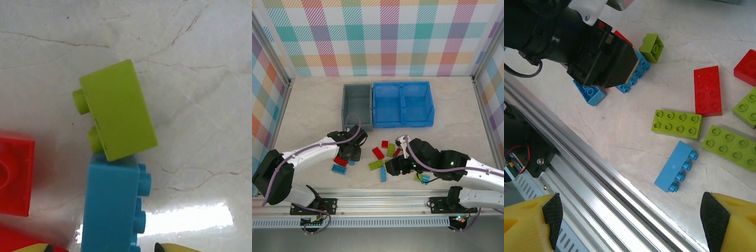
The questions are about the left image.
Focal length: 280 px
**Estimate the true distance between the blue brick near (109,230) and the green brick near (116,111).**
Around 4.4 centimetres.

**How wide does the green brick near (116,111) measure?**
Around 1.9 centimetres.

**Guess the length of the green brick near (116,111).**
Around 3.1 centimetres.

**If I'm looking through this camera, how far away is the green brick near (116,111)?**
Around 9.5 centimetres.

